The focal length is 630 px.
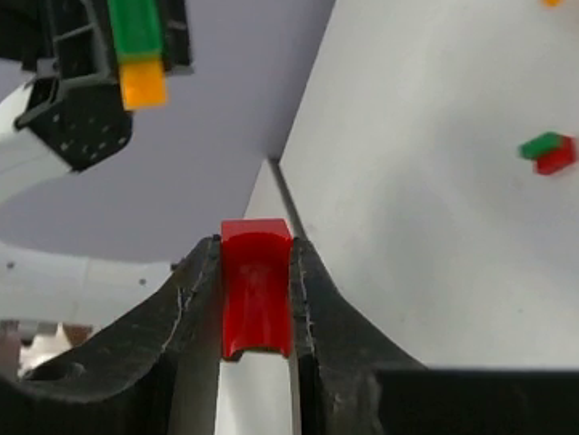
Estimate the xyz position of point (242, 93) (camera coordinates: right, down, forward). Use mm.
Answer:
(-64, -169, 852)

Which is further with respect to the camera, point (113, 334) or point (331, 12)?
point (331, 12)

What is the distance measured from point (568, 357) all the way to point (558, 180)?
100 mm

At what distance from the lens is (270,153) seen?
0.91 metres

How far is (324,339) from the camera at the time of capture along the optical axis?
8.7 cm

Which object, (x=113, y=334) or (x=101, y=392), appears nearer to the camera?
(x=101, y=392)

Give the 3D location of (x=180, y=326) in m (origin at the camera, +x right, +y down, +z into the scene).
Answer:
(-0.016, 0.016, 0.092)

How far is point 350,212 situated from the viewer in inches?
24.98

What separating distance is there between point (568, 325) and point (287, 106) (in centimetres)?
58.6

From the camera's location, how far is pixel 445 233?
474 mm

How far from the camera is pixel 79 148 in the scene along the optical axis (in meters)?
0.43

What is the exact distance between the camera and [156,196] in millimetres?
924

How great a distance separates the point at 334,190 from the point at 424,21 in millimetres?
207

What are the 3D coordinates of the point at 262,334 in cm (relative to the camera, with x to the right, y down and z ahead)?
(-0.6, 2.6, 14.5)

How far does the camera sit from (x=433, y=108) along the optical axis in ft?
1.68

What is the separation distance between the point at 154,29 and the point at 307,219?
513 mm

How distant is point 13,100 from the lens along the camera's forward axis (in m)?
0.45

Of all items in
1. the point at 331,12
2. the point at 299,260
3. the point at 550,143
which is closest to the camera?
the point at 299,260

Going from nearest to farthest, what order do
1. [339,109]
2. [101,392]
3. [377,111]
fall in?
[101,392]
[377,111]
[339,109]

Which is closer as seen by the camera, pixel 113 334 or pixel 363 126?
pixel 113 334

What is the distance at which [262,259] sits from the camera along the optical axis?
150 millimetres

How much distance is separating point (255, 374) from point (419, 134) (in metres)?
0.45

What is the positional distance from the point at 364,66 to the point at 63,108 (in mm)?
343
